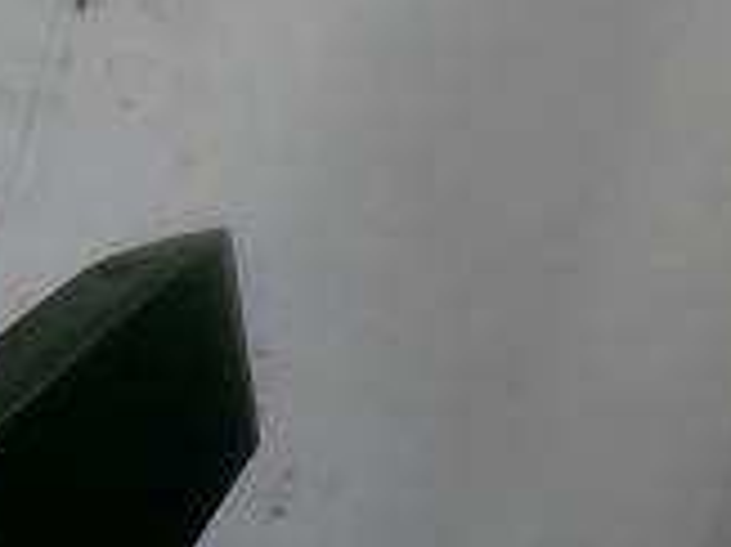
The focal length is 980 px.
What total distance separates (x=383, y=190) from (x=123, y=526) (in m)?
0.125

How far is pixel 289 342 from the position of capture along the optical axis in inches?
8.13

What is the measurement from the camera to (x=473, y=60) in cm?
19.6

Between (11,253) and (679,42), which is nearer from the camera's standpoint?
(679,42)

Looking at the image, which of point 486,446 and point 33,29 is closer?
point 486,446

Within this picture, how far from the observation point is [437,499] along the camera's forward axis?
0.195 metres

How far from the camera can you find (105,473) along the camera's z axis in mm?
82

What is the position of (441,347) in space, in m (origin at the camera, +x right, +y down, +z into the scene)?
(0.016, 0.015, 0.196)

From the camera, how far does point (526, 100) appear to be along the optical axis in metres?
0.192

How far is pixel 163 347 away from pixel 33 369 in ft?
0.043

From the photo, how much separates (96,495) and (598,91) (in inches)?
5.33

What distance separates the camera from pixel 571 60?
0.189 m

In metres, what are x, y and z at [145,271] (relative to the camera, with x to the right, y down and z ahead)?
(-0.019, 0.000, 0.093)

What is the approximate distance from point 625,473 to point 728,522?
0.022 metres

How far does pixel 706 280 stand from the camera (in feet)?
0.587

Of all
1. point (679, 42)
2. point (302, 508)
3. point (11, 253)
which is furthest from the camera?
point (11, 253)

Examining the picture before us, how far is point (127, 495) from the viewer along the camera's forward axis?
0.277ft

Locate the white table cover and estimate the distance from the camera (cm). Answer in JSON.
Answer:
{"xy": [589, 150], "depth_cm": 18.7}
